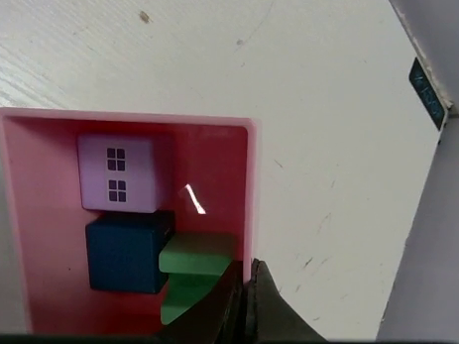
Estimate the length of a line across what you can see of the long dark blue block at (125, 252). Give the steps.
Physical size: about 2.8 cm
Edge pixels: (87, 252), (159, 252)
Size in the image = 159 - 87 = 72 px
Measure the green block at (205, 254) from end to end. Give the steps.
Physical size: about 2.9 cm
Edge pixels: (160, 254), (233, 254)
Size in the image = 233 - 160 = 73 px
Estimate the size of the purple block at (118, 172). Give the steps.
Physical size: about 3.6 cm
Edge pixels: (80, 172), (173, 174)
Size in the image = sqrt((173 - 80)^2 + (174 - 172)^2) = 93 px
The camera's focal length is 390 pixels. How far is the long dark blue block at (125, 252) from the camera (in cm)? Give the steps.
Depth = focal length * physical size / size in the image = 390 * 2.8 / 72 = 15.2 cm
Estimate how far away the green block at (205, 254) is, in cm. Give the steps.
Depth = focal length * physical size / size in the image = 390 * 2.9 / 73 = 15.5 cm
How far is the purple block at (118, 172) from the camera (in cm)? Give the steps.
Depth = focal length * physical size / size in the image = 390 * 3.6 / 93 = 15.1 cm
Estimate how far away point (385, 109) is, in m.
0.425
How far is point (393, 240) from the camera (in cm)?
46.7
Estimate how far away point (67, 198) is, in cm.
13.9
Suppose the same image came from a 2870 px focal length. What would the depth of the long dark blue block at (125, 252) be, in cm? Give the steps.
Depth = focal length * physical size / size in the image = 2870 * 2.8 / 72 = 111.6 cm
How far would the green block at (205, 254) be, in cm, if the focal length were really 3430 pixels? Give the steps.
Depth = focal length * physical size / size in the image = 3430 * 2.9 / 73 = 136.3 cm
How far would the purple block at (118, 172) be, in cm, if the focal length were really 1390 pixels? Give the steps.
Depth = focal length * physical size / size in the image = 1390 * 3.6 / 93 = 53.8 cm
